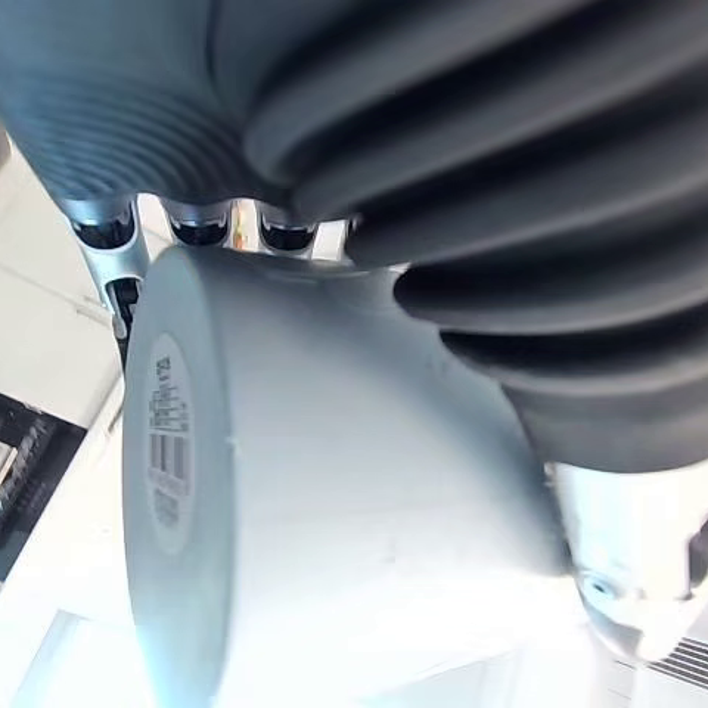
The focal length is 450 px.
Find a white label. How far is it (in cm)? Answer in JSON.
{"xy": [171, 465], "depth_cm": 8.6}
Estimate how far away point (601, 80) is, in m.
0.040
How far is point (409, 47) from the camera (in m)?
0.043
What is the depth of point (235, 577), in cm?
6.2
